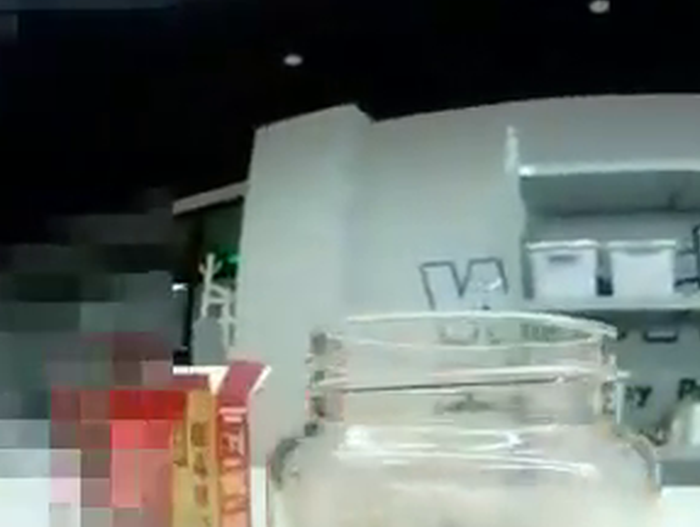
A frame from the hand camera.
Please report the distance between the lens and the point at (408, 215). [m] 2.90 metres
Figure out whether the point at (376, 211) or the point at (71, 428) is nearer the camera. the point at (71, 428)
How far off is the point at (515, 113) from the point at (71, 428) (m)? 2.79 metres
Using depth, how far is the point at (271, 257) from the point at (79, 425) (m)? 2.51 metres
